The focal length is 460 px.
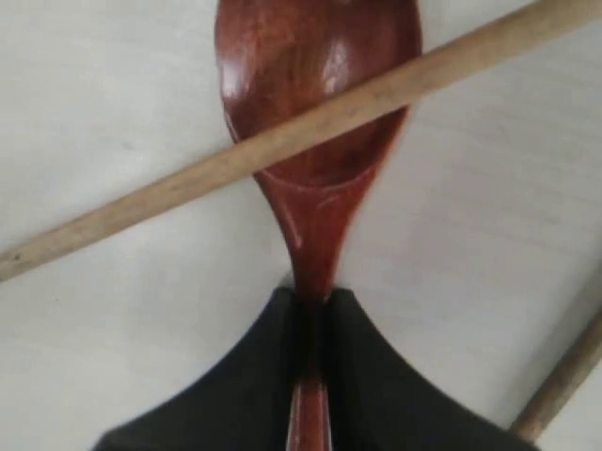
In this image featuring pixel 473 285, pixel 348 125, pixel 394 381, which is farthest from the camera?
pixel 473 285

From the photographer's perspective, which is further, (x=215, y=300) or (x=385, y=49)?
(x=215, y=300)

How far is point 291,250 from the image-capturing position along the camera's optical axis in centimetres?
11.0

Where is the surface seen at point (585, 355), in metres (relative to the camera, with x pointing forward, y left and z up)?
(0.122, -0.074, -0.039)

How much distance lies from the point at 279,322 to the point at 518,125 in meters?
0.07

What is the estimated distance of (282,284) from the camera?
0.12 m

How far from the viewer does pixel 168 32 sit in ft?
0.33

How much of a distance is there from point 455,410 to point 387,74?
62mm

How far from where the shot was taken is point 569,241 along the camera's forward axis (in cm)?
11.1

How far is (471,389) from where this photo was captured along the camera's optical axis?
130mm

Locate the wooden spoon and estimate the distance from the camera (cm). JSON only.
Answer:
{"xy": [315, 85], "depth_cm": 9.5}

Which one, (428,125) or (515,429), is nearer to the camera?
(428,125)

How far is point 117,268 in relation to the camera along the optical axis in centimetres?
12.4

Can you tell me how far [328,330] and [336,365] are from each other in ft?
0.05

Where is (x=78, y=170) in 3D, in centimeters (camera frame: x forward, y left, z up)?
(11.4, 5.4, 0.9)

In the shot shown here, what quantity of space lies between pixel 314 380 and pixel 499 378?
5.5cm

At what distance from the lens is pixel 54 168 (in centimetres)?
11.4

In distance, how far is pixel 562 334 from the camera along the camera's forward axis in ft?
0.40
